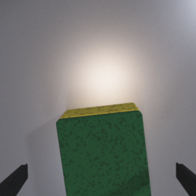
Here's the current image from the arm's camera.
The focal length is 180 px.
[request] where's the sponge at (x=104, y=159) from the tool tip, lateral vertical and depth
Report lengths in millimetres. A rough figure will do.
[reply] 3 millimeters to the right / 0 millimeters up / 16 millimeters forward
